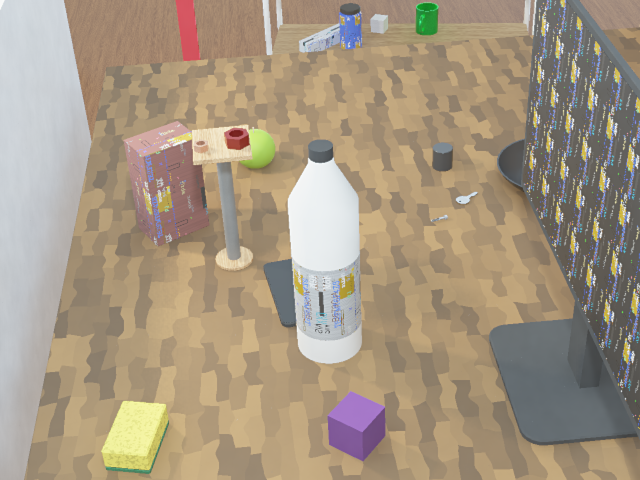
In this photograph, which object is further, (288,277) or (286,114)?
(286,114)

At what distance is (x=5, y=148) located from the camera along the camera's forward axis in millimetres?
1518

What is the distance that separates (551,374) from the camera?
1324 mm

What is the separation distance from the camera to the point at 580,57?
1153 millimetres

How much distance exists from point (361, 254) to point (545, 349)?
339 millimetres

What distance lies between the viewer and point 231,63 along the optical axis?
7.028 feet

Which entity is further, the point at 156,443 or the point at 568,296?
the point at 568,296

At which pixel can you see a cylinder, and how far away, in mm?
(442, 157), 1741 mm

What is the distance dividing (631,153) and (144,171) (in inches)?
30.38

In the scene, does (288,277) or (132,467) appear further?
(288,277)

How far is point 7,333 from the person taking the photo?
1.445 metres

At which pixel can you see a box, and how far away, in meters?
[166,183], 1.564 meters

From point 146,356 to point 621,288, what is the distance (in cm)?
65.0

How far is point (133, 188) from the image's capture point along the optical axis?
160.5cm

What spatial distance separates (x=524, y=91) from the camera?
1985 millimetres

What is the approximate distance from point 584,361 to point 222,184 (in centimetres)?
56.4

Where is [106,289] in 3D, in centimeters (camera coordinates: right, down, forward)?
(-31.8, 7.4, 152.7)

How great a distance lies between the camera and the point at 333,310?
52.04 inches

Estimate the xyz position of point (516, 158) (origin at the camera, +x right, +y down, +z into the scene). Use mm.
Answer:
(335, -139, 1749)
